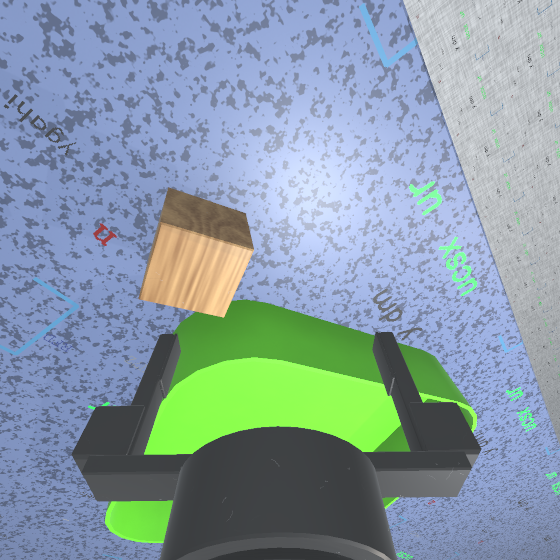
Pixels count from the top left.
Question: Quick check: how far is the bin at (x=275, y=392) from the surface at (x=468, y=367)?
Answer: about 19 cm

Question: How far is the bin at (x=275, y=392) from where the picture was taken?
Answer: about 30 cm

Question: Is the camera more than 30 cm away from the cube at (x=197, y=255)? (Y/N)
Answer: N

